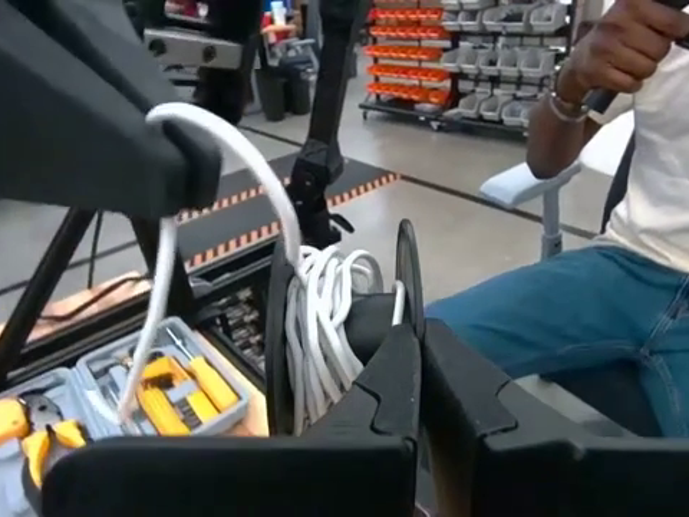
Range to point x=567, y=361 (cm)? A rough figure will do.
62 cm
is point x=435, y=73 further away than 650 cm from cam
No
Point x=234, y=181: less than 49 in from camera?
No
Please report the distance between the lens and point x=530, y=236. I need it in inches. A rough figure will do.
85 in
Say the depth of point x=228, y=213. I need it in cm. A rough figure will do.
266 cm
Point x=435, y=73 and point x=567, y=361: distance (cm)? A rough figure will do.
335 cm
